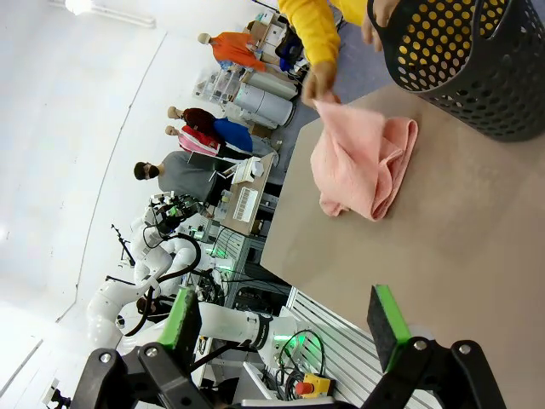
<question>i need the depth for the basket at x=476, y=59</question>
<answer>~0.23 metres.</answer>
<question>Estimate, in the real 3D scene, the distance from pixel x=501, y=193 to the basket at x=476, y=59.</question>
<answer>~0.24 metres.</answer>
<question>Give me the depth of the towel at x=361, y=163.</question>
<answer>~0.64 metres.</answer>
<question>Depth estimate for pixel x=163, y=44, please.</question>
<answer>~3.69 metres.</answer>
<question>Give me the range from the camera to pixel x=501, y=193.</question>
<answer>~0.37 metres.</answer>
<question>Compute the depth of pixel x=42, y=131 in camera coordinates.</question>
<answer>~3.19 metres.</answer>
<question>Roughly how far is pixel x=163, y=44 from the towel at x=361, y=163 in the actual scene?</question>
<answer>~4.14 metres.</answer>
<question>Checking: how far is pixel x=268, y=158 from my camera right now?</question>
<answer>~2.18 metres.</answer>
